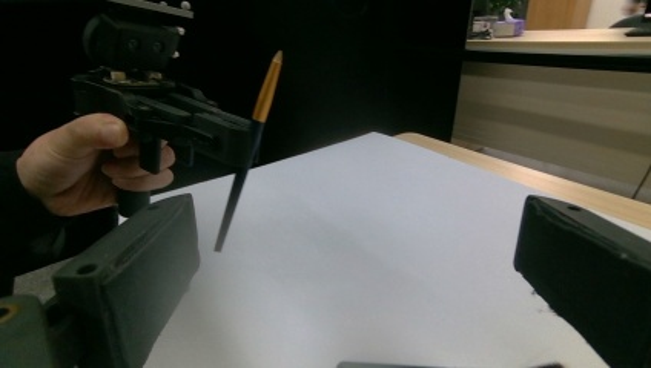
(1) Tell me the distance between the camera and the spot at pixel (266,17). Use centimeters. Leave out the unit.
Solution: 115
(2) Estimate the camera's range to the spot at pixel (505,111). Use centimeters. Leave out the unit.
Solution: 153
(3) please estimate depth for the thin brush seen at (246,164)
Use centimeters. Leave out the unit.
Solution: 20
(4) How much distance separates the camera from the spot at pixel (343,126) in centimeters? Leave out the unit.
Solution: 146
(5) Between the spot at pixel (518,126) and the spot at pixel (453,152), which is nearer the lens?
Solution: spot at pixel (453,152)
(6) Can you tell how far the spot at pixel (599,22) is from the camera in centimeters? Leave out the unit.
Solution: 341
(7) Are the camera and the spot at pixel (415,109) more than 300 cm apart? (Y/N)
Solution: N
